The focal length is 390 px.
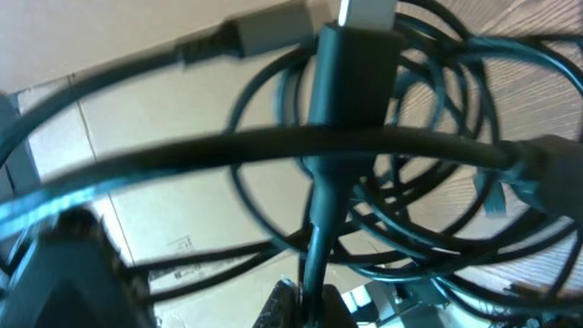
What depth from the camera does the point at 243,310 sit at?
1.011 meters

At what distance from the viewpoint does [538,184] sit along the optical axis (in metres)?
0.113

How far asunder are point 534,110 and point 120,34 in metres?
0.821

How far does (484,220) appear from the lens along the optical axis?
615 millimetres

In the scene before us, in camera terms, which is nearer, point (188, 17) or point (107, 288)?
point (107, 288)

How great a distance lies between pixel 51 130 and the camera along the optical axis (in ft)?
3.476

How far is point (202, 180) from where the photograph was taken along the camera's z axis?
3.440ft

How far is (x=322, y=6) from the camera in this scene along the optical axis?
3.087 ft

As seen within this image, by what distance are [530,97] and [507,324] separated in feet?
0.931

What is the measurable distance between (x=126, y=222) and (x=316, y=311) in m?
1.045

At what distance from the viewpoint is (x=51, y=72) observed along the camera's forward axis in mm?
923

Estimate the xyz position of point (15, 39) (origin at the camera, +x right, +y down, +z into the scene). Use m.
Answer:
(-0.513, -0.232, 0.755)

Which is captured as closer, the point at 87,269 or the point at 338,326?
the point at 338,326

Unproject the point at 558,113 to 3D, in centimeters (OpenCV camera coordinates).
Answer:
(27.5, -5.2, 38.6)

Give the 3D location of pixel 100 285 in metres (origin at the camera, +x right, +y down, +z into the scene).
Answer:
(-0.057, 0.036, 0.121)

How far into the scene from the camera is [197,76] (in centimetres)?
106.7

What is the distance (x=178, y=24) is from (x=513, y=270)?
2.796ft

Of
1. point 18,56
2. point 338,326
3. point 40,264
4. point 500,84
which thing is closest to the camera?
point 338,326

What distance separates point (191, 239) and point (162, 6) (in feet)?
1.827

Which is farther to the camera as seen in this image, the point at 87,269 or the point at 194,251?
the point at 194,251

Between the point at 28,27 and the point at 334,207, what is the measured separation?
2.791ft

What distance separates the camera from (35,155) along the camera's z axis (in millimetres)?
1055

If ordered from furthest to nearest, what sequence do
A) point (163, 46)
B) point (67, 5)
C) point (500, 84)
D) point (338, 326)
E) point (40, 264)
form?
point (163, 46)
point (67, 5)
point (500, 84)
point (40, 264)
point (338, 326)
